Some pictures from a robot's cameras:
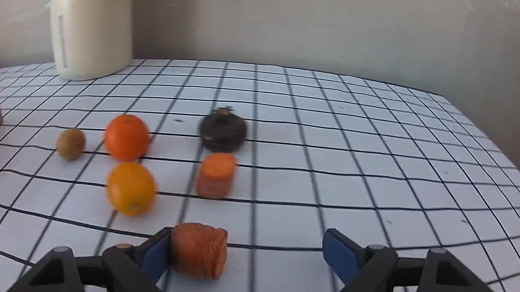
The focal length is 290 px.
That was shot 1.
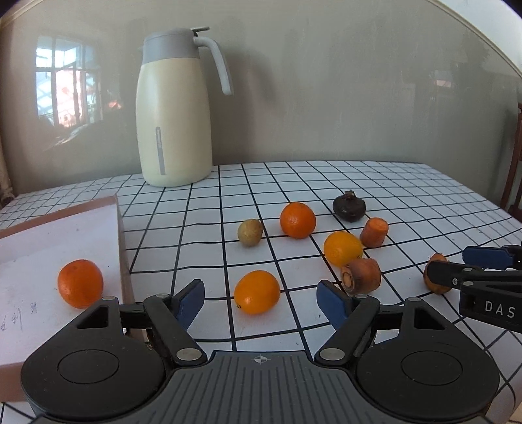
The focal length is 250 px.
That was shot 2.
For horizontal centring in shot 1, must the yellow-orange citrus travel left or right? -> right
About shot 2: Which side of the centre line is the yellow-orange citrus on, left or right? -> right
